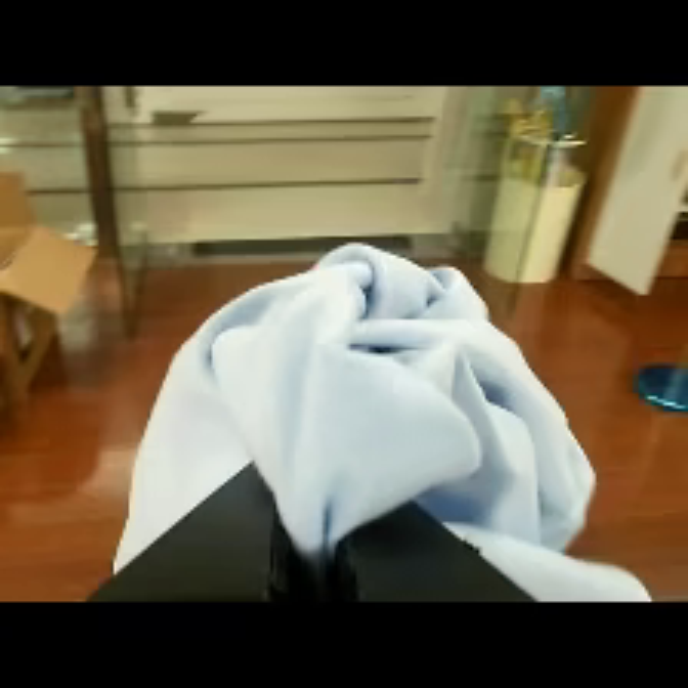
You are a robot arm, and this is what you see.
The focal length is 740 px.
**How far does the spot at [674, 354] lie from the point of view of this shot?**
~1.10m

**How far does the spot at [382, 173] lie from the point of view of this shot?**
~1.37m

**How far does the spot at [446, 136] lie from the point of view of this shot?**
~1.34m

